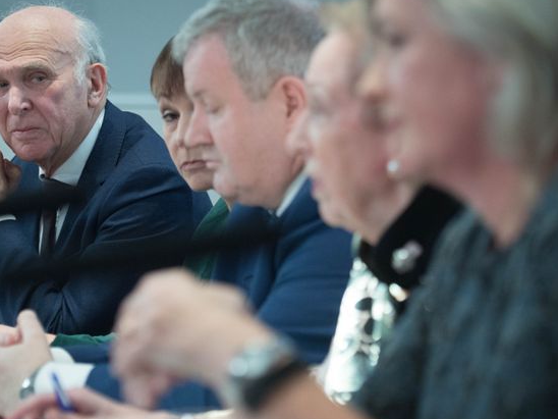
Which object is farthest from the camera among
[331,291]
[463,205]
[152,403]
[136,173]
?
[136,173]

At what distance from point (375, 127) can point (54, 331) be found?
109 inches

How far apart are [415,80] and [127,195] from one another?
394 cm

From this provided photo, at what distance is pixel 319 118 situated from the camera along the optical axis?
9.89 feet

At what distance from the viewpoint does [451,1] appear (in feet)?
6.36

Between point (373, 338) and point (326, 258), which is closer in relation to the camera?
point (373, 338)

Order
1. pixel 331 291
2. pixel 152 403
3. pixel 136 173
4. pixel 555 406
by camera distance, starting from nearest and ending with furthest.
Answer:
pixel 555 406 < pixel 152 403 < pixel 331 291 < pixel 136 173

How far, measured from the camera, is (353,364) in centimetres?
321

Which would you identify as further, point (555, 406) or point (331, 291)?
point (331, 291)

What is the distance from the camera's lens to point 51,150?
21.0ft

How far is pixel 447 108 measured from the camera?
1973 mm

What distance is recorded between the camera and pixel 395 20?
6.72 ft

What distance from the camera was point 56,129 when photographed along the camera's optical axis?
6.40 meters

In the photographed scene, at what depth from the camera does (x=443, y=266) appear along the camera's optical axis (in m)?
2.29

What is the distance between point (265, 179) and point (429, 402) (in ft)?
6.35

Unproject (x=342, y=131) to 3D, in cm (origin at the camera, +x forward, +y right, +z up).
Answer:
(292, 8, 9)

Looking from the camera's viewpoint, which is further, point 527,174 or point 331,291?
point 331,291

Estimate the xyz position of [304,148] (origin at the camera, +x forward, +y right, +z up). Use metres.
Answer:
(3.92, 0.04, 0.10)

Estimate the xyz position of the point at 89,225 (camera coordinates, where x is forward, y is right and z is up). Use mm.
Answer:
(5884, -456, -39)

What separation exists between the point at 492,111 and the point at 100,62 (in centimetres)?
475

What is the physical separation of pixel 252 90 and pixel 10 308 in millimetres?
1615

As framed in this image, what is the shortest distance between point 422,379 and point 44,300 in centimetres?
334

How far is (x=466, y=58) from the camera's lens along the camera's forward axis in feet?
6.40
